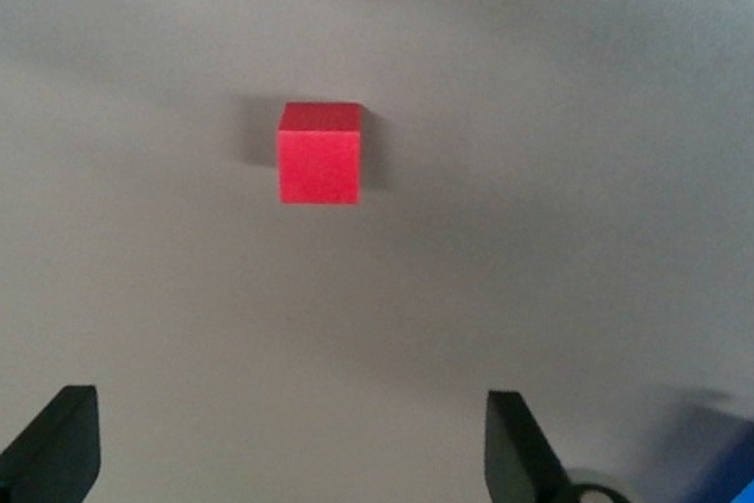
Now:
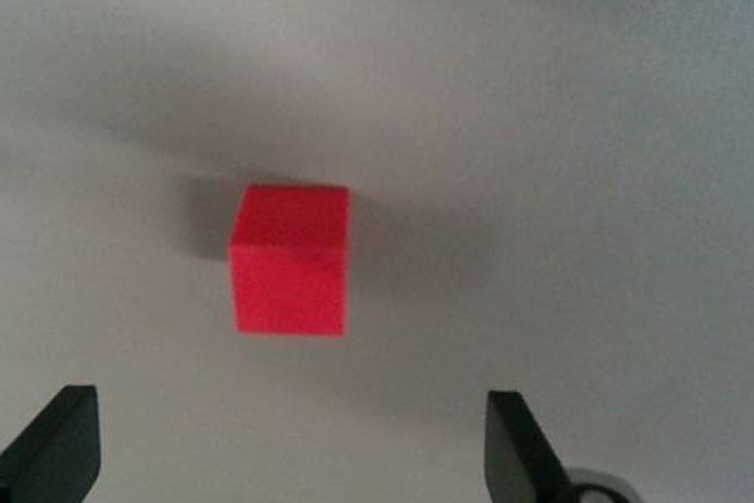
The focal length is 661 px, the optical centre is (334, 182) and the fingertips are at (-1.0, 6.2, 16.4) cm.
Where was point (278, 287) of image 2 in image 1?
[311, 163]
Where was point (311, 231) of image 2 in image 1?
[335, 124]
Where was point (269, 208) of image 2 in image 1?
[303, 113]
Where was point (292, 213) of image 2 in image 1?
[321, 115]
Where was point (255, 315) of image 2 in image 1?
[293, 186]
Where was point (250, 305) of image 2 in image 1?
[290, 178]
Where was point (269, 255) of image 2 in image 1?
[305, 138]
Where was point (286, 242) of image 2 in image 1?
[317, 128]
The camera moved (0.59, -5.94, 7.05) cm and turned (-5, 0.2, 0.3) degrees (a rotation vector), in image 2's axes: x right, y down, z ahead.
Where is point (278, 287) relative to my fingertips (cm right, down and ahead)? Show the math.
Same point in image 1: (311, 163)
Lens distortion: small
With the camera's turn undone = (311, 163) rotated by (5, -0.2, -0.3) degrees = (308, 105)
Disparity in y = 105 - 287 = -182 px
Pixels from centre = 105 - 182 = -77 px
Depth = (focal length × move down - pixels from centre × move ahead) / disparity = (661 × (-5.94) - (-77) × 7.05) / (-182) = (-3926.34 - (-542.85)) / (-182) = -3383.49 / (-182) = 18.6 cm
Right of the camera = (x - centre x) × depth / focal length = (278 - 334) × 18.6 / 661 = -1.6 cm
Down from the camera = (y - centre y) × depth / focal length = (287 - 182) × 18.6 / 661 = 3.0 cm
Offset = (right, down, depth) - fingertips = (-1.6, 3.0, 18.6) - (-1.0, 6.2, 16.4) = (-0.6, -3.2, 2.2) cm
Between the fingers? no
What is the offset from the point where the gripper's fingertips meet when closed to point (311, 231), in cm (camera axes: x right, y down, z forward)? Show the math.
Same point in image 1: (335, 124)
Lens distortion: small
With the camera's turn undone = (335, 124) rotated by (5, -0.2, -0.3) degrees = (332, 65)
Disparity in y = 65 - 231 = -166 px
Pixels from centre = 65 - 182 = -117 px
Depth = (focal length × move down - pixels from centre × move ahead) / disparity = (661 × (-5.94) - (-117) × 7.05) / (-166) = (-3926.34 - (-824.85)) / (-166) = -3101.49 / (-166) = 18.7 cm
Right of the camera = (x - centre x) × depth / focal length = (311 - 334) × 18.7 / 661 = -0.7 cm
Down from the camera = (y - centre y) × depth / focal length = (231 - 182) × 18.7 / 661 = 1.4 cm
Offset = (right, down, depth) - fingertips = (-0.7, 1.4, 18.7) - (-1.0, 6.2, 16.4) = (0.3, -4.8, 2.3) cm
Between the fingers? no
